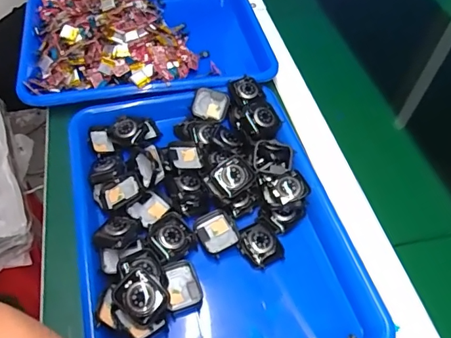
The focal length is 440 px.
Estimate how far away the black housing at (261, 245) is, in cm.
43.2
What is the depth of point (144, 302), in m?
0.36
